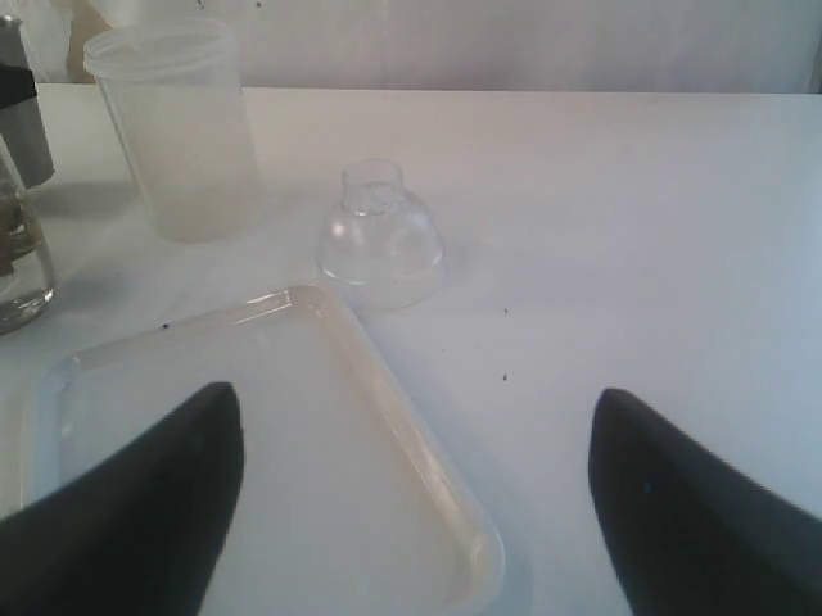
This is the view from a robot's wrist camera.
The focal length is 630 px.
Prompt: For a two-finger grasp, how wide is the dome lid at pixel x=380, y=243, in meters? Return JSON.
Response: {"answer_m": 0.081}

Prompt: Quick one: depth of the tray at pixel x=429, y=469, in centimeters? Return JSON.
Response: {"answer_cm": 29.6}

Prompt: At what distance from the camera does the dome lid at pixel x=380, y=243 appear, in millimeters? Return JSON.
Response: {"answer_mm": 392}

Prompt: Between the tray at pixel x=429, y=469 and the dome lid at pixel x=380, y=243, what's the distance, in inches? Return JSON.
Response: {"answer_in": 5.9}

